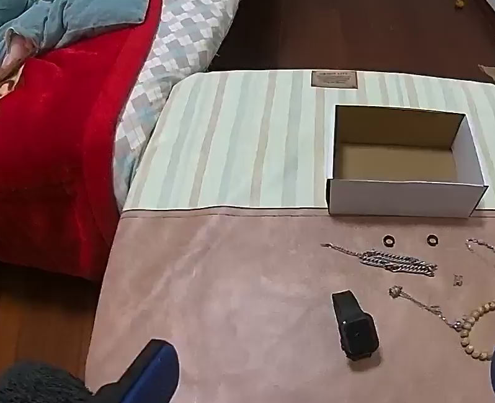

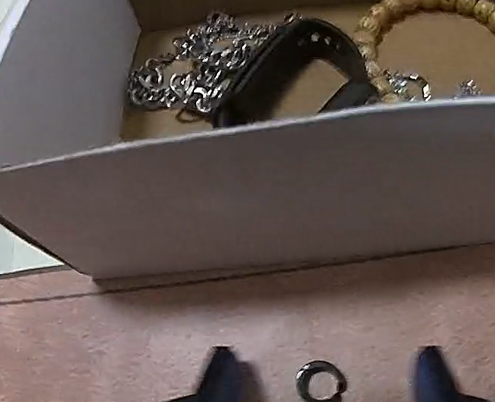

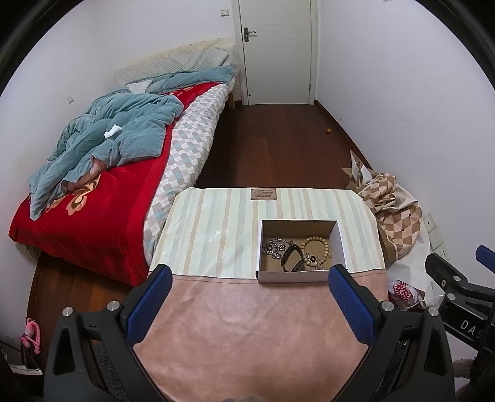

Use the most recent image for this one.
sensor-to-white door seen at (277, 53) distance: 1.598 m.
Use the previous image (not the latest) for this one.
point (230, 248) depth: 0.127 m.
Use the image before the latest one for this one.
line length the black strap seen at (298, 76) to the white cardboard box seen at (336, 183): 0.089 m.
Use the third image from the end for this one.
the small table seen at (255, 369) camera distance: 0.367 m.
